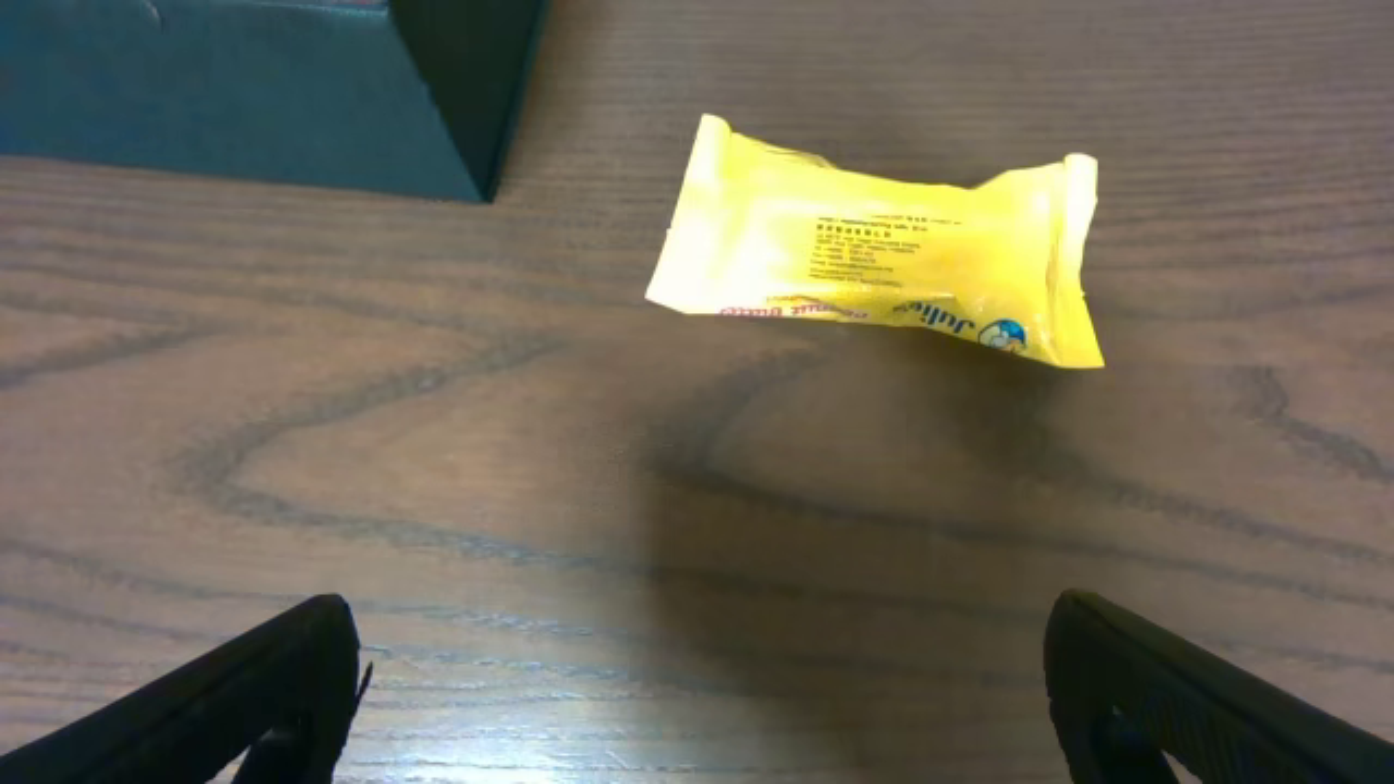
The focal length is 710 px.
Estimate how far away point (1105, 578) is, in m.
0.19
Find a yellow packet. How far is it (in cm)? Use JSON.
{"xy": [806, 240], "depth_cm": 20.3}
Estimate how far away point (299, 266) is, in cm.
22.8
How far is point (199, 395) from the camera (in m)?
0.21
